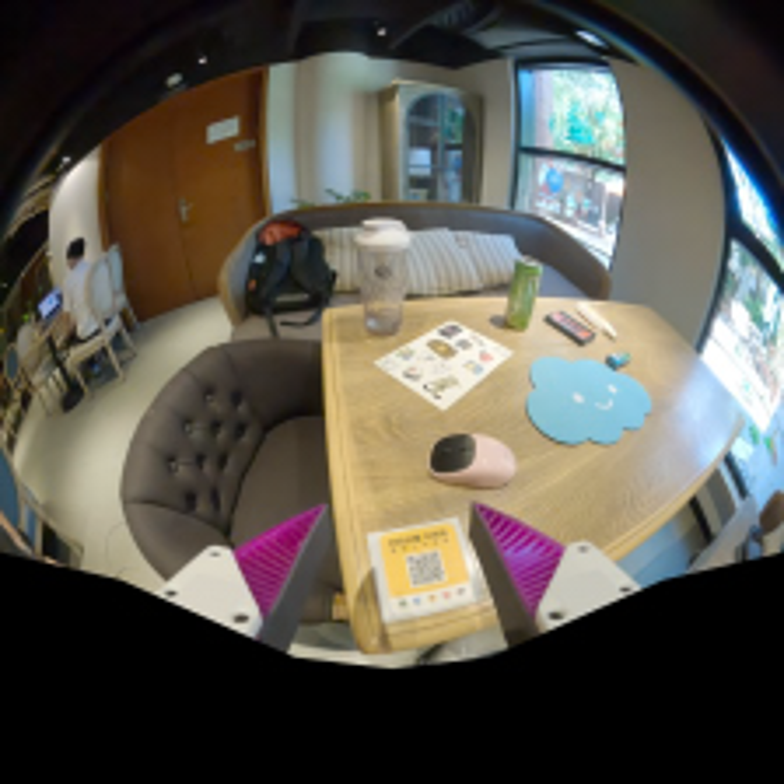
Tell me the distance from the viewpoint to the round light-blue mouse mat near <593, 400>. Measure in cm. approx. 44.7 centimetres
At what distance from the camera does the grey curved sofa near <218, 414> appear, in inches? approx. 24.0 inches
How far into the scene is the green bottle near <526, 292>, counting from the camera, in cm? approx. 55.0 centimetres
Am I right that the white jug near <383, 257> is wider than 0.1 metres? no
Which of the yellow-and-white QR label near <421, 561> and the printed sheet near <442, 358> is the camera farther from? the printed sheet
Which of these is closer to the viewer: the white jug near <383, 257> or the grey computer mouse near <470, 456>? the grey computer mouse
